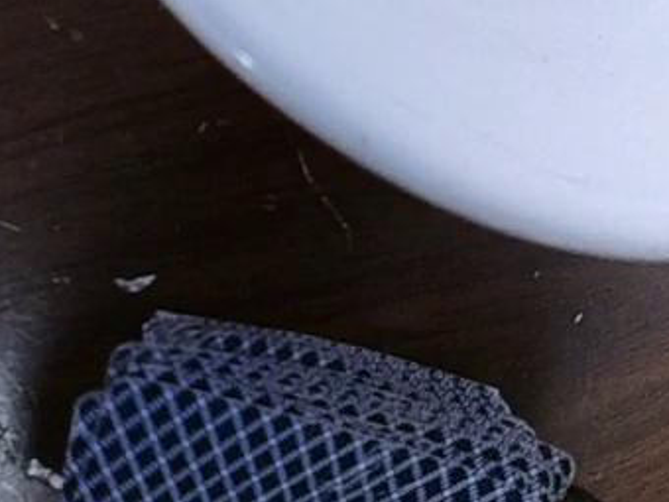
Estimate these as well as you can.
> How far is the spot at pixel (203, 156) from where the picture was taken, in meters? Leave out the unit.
0.100
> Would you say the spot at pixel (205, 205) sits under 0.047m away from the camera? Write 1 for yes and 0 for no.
0
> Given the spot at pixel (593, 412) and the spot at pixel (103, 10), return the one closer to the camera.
spot at pixel (103, 10)
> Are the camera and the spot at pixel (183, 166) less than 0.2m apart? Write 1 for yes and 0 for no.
1
